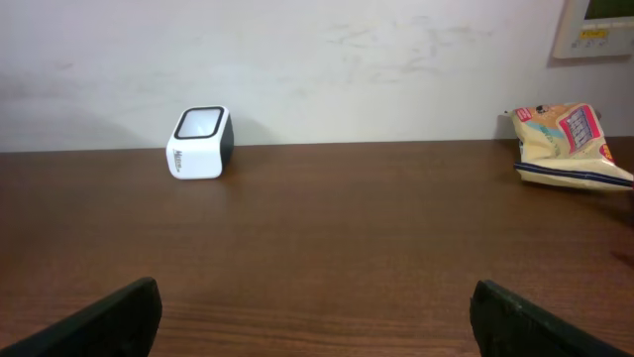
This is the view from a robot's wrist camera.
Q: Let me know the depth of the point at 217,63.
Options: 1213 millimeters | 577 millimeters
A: 577 millimeters
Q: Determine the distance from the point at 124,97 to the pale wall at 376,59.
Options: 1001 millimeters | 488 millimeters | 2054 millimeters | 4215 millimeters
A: 488 millimeters
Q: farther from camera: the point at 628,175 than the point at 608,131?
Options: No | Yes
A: No
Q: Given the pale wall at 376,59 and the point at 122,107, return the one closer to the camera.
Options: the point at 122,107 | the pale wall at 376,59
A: the pale wall at 376,59
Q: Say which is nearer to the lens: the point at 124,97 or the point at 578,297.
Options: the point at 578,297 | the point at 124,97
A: the point at 578,297
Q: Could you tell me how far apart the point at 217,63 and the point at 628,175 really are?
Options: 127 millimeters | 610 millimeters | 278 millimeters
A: 610 millimeters
